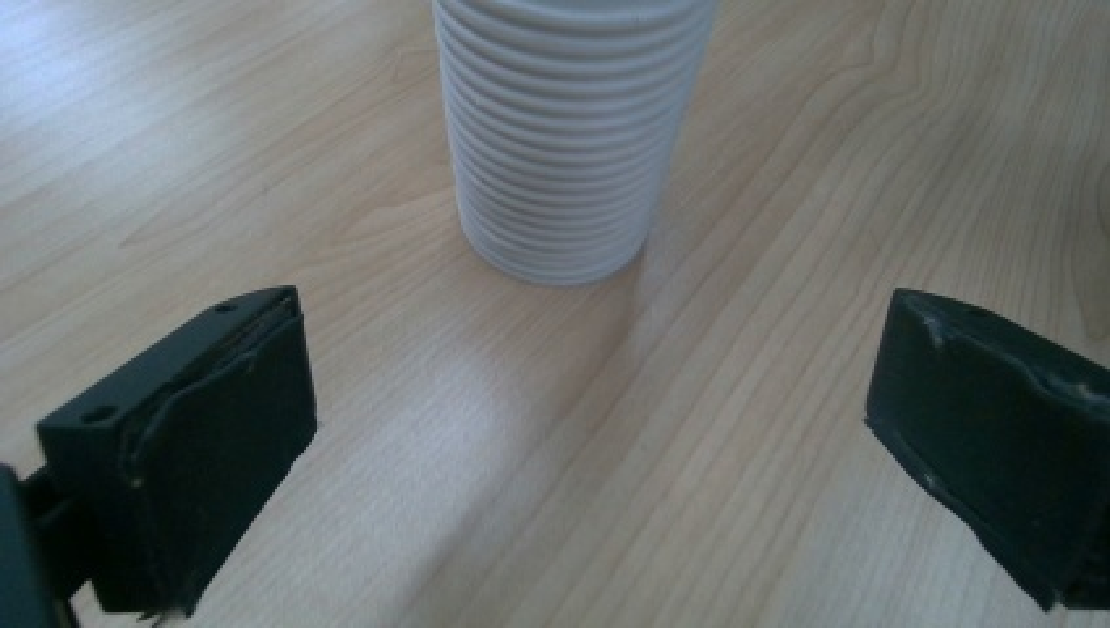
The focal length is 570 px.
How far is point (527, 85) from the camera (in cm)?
13.2
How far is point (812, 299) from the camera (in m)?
0.203
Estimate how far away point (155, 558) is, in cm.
6.1
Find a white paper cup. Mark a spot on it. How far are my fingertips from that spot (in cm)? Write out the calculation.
Where the fingertips would meet: at (605, 324), depth ≈ 11.2 cm
White paper cup: at (569, 71), depth ≈ 12.7 cm
Ahead = object depth - fingertip depth = 12.7 - 11.2 = 1.5 cm
Right of the fingertips ≈ -0.7 cm
Down from the fingertips ≈ -5.6 cm
Distance = √(ahead² + right² + down²) = √(1.5² + (-0.7)² + (-5.6)²) = 5.8 cm
